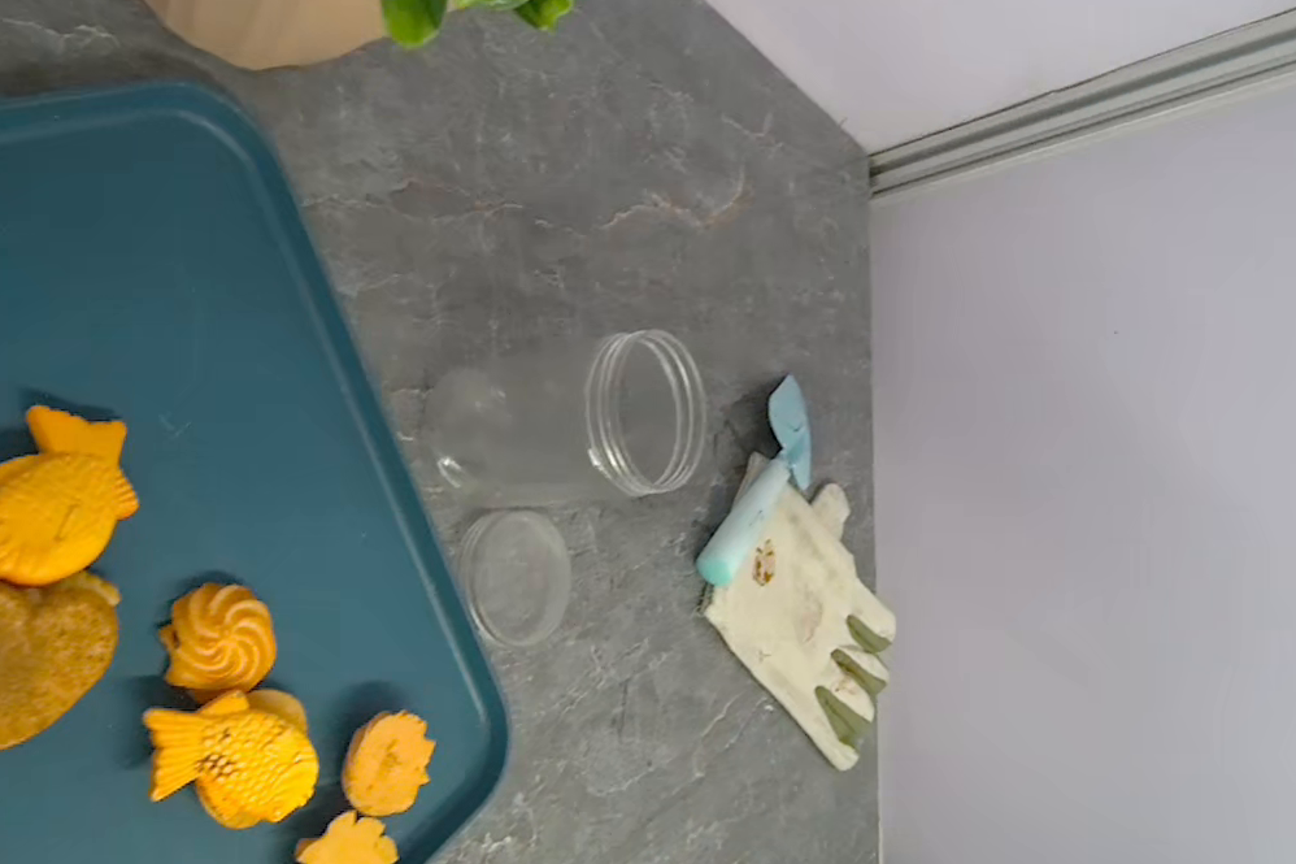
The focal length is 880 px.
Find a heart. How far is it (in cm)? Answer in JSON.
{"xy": [12, 647], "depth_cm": 25.5}
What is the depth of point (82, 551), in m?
0.27
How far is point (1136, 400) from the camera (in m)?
0.72
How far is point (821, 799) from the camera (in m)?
0.68
